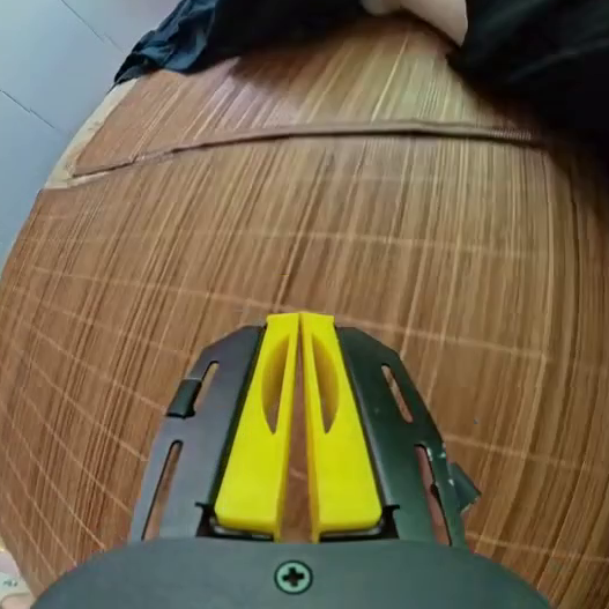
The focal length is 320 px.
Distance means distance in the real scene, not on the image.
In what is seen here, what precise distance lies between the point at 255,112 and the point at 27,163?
4.948ft

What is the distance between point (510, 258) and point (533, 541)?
7.97 inches

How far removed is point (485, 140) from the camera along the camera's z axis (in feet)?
0.853

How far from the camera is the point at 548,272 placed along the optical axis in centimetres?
20.3

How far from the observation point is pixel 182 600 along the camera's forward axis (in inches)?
1.47

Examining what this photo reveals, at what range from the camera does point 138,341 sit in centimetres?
36.3

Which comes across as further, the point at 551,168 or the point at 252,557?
the point at 551,168

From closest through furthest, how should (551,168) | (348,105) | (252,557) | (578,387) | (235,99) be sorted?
(252,557) < (578,387) < (551,168) < (348,105) < (235,99)

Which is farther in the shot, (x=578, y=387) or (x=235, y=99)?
(x=235, y=99)

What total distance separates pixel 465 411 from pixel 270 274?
203 millimetres

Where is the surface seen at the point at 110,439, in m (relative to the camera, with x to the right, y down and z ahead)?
(-0.236, 0.162, 0.332)

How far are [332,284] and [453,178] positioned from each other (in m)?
0.144

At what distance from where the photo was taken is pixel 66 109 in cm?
124.4

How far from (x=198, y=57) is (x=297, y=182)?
56.9 cm

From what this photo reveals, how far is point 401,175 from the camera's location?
284 millimetres

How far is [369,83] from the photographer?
35.0 centimetres

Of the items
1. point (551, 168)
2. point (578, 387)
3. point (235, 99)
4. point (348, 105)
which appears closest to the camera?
point (578, 387)

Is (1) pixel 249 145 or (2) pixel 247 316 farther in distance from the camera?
(1) pixel 249 145

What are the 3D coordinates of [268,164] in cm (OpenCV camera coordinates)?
(-4.1, -16.5, 36.5)

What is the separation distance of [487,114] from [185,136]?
450mm

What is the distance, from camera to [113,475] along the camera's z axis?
1.022 feet

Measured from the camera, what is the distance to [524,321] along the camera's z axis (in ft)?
0.657

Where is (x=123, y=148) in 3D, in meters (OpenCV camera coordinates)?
(-0.400, -0.353, 0.616)
